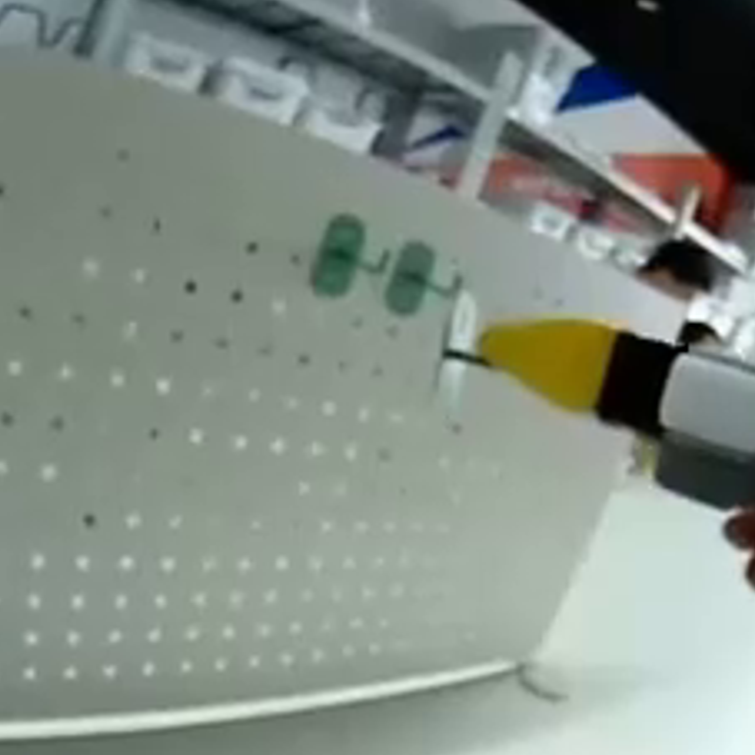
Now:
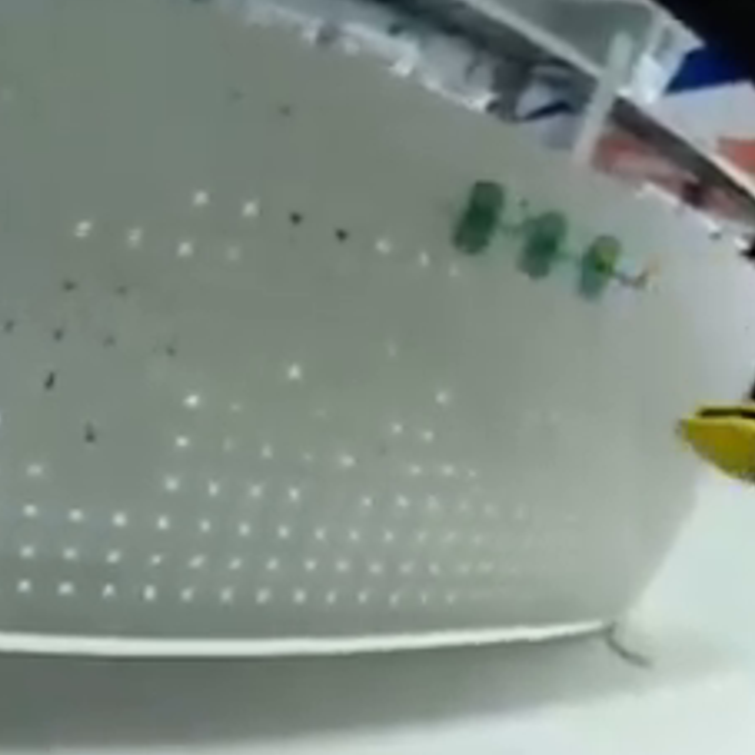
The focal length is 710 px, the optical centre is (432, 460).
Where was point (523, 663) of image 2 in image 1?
[431, 712]
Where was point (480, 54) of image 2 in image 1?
[370, 84]
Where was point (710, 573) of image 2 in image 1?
[623, 596]
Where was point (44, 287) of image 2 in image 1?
out of view
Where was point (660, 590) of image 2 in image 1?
[566, 623]
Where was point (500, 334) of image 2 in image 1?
[370, 378]
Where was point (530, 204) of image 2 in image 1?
[393, 238]
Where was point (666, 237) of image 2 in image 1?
[545, 261]
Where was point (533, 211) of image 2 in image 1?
[398, 245]
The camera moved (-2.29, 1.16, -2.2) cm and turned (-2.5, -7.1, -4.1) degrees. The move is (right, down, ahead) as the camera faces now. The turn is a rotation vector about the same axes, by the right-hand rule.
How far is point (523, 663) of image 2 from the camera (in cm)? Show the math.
Match in image 1: (431, 712)
Lens distortion: too large to triangulate
Depth ≈ 57.3 cm
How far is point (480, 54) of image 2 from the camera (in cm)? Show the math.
Match in image 1: (370, 84)
Lens distortion: too large to triangulate
Depth ≈ 269.8 cm
